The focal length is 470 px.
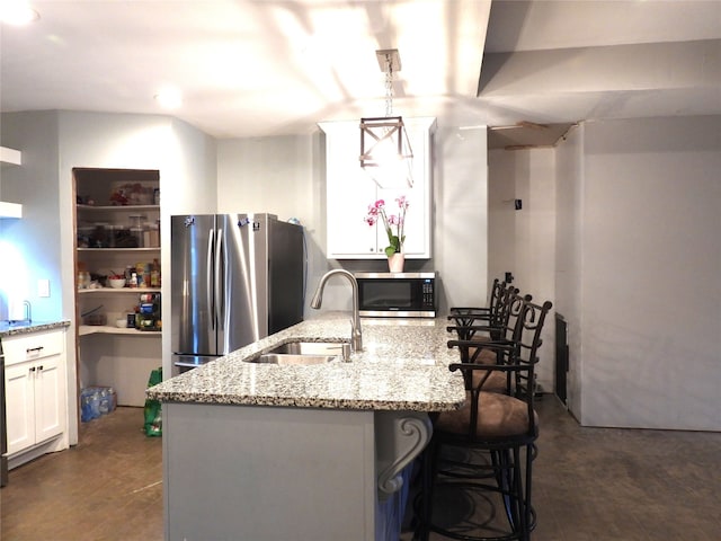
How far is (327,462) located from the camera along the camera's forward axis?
1.38m

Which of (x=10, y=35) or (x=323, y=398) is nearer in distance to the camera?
(x=323, y=398)

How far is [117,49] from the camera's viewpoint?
2.48 meters

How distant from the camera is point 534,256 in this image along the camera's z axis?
454cm

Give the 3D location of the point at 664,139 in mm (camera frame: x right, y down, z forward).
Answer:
(2313, -1000, 3604)

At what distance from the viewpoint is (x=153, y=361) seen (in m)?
4.21

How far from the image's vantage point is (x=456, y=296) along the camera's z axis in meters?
3.85

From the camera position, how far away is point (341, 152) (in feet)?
12.3

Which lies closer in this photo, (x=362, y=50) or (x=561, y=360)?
(x=362, y=50)

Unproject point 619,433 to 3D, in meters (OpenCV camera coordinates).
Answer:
(1.96, 1.23, 3.59)

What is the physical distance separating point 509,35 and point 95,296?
13.1ft

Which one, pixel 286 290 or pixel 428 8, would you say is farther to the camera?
pixel 286 290

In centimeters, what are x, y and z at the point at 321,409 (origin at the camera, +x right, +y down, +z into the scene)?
(-11, 41, 138)

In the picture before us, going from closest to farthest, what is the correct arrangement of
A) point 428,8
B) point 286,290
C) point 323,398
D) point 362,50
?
point 323,398 < point 428,8 < point 362,50 < point 286,290

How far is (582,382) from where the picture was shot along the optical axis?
375 centimetres

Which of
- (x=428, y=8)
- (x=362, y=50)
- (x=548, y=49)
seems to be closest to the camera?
(x=428, y=8)

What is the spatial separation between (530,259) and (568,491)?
236cm

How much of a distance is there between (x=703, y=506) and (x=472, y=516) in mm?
1269

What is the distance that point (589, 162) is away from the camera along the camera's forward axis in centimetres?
372

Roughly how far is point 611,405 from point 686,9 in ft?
8.96

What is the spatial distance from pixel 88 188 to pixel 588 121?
14.3ft

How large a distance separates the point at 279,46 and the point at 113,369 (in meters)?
3.27

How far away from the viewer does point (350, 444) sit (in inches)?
53.9
